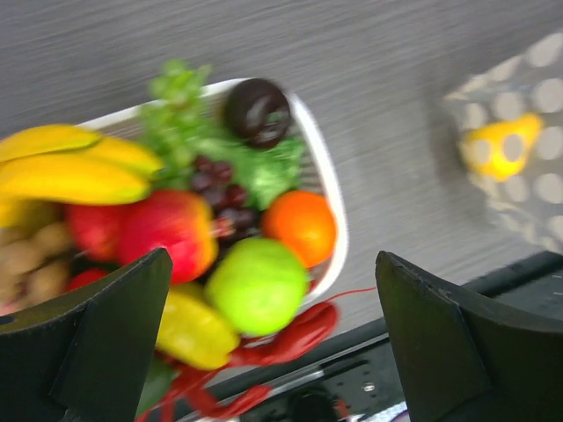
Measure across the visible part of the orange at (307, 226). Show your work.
Real span ≈ 7.1 cm
Endpoints: (274, 201), (333, 246)
Span in the image = √((333 - 274)² + (246 - 201)²) = 74 px
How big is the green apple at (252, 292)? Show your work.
Real span ≈ 7.2 cm
Endpoints: (227, 318), (292, 253)
Span in the image = √((292 - 227)² + (318 - 253)²) = 92 px
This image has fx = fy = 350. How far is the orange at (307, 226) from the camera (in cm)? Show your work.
Distance from the camera = focal length · real span / span in the image = 350 · 7.1 / 74 = 33.6 cm
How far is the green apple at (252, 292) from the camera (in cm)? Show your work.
Distance from the camera = focal length · real span / span in the image = 350 · 7.2 / 92 = 27.4 cm
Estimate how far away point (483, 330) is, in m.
0.072
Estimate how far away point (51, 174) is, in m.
0.241
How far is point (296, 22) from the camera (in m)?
0.405
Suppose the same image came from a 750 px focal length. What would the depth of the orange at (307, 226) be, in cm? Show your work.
Distance from the camera = focal length · real span / span in the image = 750 · 7.1 / 74 = 72.0 cm
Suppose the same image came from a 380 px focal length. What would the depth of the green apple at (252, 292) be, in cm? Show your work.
Distance from the camera = focal length · real span / span in the image = 380 · 7.2 / 92 = 29.7 cm
